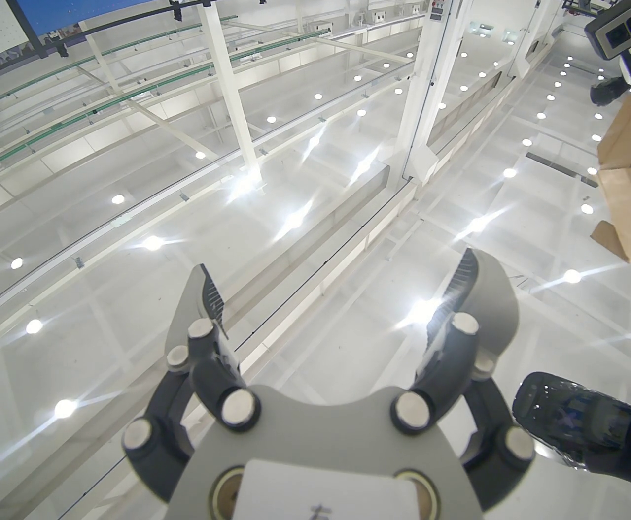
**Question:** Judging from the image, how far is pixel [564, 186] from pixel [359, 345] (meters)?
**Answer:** 5.191 m

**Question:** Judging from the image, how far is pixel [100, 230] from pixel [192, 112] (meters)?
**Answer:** 2.845 m

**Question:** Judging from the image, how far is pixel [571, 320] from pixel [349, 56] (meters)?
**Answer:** 7.379 m

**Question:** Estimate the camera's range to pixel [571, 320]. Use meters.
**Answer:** 3.496 m

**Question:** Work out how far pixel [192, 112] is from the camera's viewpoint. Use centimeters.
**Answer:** 459.8 cm

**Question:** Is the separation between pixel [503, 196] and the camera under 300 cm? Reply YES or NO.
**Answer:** NO

